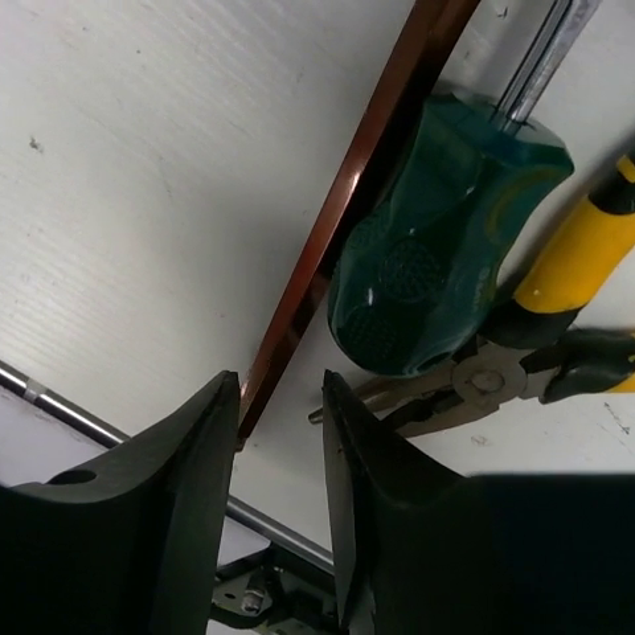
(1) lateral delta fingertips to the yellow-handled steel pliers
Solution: 65 mm right.
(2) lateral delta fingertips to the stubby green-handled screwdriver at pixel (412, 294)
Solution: 28 mm right.
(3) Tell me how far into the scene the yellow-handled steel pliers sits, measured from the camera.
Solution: About 133 mm.
